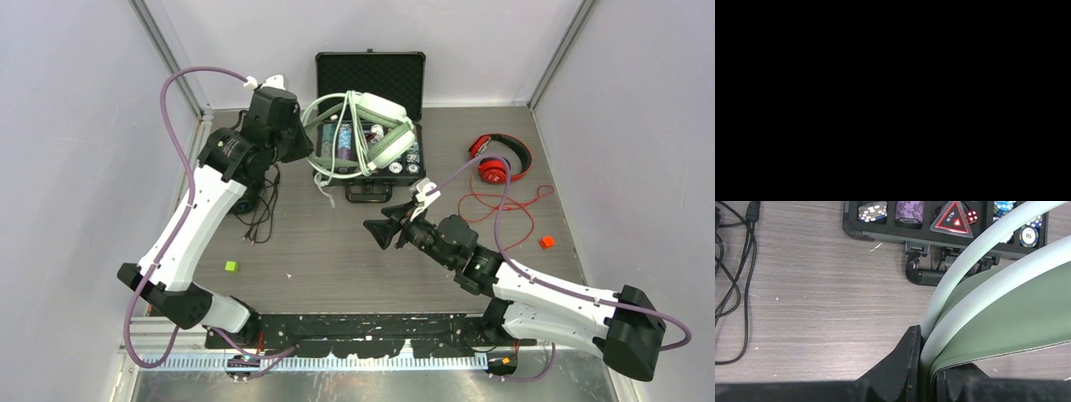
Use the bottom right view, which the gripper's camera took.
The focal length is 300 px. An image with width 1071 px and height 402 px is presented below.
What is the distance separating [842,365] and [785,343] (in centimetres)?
8.6

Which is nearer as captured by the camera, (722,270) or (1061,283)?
(1061,283)

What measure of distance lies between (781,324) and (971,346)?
0.395m

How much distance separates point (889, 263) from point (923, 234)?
0.247ft

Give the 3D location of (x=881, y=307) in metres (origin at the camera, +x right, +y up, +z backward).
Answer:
(-0.016, -0.009, -0.473)

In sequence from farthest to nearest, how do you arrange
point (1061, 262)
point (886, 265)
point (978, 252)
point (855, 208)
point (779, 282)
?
point (886, 265) > point (779, 282) > point (855, 208) > point (978, 252) > point (1061, 262)

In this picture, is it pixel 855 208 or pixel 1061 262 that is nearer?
pixel 1061 262

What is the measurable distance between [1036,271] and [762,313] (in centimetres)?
42.2

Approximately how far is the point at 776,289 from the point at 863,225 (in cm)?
15.4

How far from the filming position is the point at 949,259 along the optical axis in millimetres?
465

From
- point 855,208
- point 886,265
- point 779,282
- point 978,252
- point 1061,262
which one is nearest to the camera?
point 1061,262

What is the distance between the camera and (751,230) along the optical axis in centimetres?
42.7

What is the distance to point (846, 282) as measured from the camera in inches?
18.18

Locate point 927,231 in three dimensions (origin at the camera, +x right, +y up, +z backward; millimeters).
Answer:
(51, 102, -432)

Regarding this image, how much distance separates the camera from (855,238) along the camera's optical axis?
463mm

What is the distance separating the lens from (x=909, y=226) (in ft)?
1.436

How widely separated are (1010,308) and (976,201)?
15.50 inches

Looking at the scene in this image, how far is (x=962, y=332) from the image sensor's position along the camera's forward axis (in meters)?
0.096

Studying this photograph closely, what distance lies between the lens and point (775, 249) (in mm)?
441

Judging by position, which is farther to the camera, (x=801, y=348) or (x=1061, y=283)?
(x=801, y=348)

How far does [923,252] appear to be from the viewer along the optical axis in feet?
1.436

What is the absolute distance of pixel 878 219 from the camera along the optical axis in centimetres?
40.7

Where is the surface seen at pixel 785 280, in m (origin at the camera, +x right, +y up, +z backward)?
(-0.151, 0.029, -0.445)
